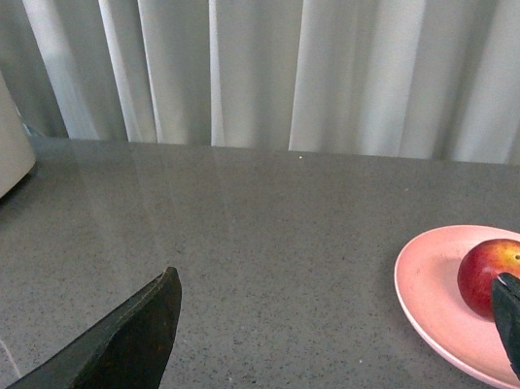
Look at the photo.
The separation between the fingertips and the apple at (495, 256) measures 318 mm.
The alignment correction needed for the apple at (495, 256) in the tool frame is 179 mm right and 156 mm down.
